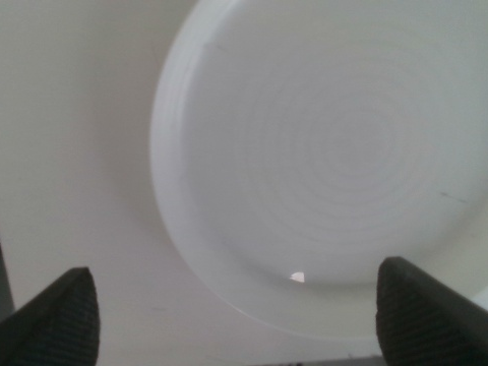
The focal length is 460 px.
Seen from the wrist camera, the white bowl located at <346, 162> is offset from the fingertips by 52 mm right.
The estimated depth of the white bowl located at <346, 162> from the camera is 213 mm.
